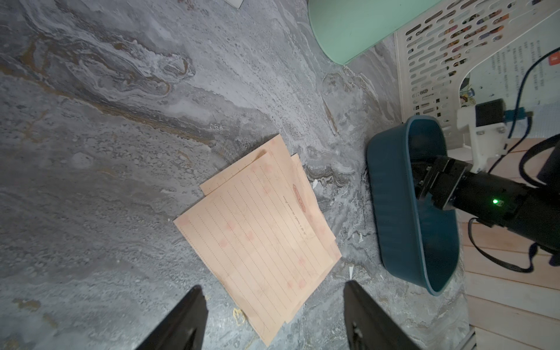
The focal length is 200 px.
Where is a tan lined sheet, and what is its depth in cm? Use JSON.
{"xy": [246, 229], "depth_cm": 18.8}
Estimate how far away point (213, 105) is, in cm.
18.2
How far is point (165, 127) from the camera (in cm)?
15.8
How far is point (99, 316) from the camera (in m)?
0.128
